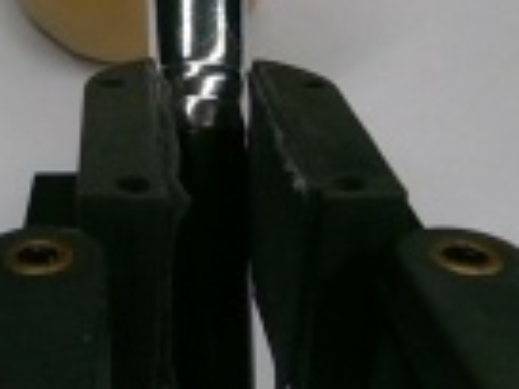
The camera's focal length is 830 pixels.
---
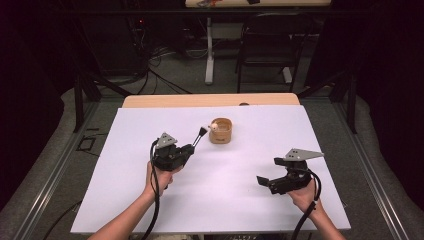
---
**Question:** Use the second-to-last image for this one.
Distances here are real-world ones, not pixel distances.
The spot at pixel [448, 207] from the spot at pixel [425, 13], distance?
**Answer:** Roughly 8.7 centimeters

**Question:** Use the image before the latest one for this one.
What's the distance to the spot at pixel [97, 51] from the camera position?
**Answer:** Roughly 22.8 centimeters

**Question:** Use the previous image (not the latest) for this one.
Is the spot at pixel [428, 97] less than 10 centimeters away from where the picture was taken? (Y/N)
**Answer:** N

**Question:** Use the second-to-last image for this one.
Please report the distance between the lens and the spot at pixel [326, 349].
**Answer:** Roughly 8.3 centimeters

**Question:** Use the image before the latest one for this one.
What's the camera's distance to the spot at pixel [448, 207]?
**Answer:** Roughly 24.2 centimeters

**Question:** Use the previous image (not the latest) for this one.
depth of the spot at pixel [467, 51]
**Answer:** Roughly 29.0 centimeters

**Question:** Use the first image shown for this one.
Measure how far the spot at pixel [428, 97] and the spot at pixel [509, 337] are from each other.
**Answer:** Roughly 21.0 centimeters

